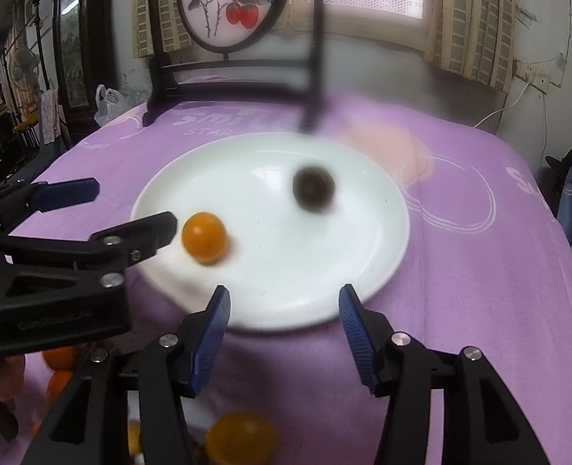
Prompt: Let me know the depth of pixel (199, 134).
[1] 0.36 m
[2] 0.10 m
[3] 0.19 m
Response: 1

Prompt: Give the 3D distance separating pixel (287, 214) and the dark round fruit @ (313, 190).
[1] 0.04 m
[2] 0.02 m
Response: 1

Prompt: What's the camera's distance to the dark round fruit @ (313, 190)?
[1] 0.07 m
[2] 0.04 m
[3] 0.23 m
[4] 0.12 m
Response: 3

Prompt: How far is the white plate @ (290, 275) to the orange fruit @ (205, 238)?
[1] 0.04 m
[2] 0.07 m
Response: 2

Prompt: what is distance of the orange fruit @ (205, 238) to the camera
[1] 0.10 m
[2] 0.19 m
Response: 2

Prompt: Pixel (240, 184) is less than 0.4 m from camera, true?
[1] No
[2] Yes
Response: 2

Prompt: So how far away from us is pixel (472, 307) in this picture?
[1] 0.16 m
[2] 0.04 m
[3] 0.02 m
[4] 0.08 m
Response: 1

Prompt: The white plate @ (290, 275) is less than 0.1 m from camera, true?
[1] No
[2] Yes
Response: 1

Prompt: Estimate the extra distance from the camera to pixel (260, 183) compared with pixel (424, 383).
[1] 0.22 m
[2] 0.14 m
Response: 1

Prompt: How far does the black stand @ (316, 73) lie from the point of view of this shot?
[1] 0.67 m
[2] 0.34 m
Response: 2

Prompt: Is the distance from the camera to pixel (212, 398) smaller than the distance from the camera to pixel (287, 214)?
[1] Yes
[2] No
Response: 1

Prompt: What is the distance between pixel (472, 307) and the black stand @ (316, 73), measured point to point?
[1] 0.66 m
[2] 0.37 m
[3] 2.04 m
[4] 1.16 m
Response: 2

